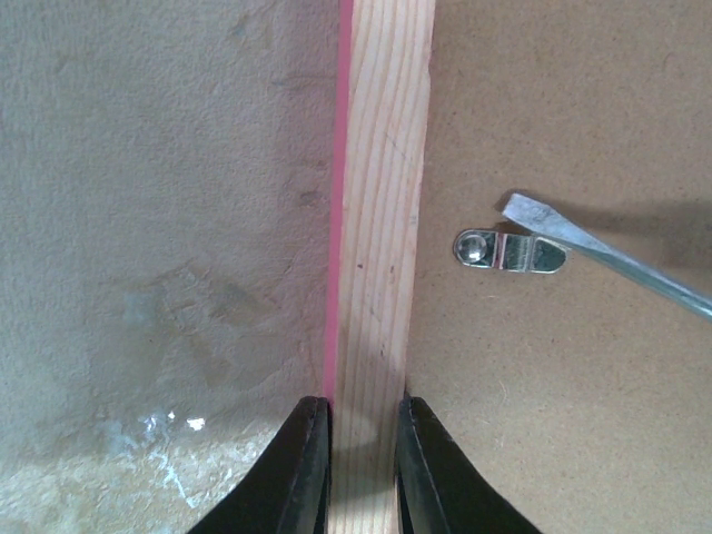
Is the distance from the camera to point (622, 450) smaller than the distance from the camera to point (245, 43)? (Y/N) N.
Is the distance from the camera to point (73, 67) smaller than the distance from the camera to point (164, 495)? (Y/N) Y.
Point (405, 290) — depth, in m? Answer in a sentence. Point (405, 290) sits about 0.082 meters away.
Say the depth of point (391, 366). I need it in m. Tell me briefly. 0.085 meters.
Estimate the camera's range to point (87, 398). I need it in m. Tell me briefly. Somewhere near 0.096 meters.
Now find how far point (405, 290) is from point (245, 43). I need it in m. Tell me briefly. approx 0.059 meters
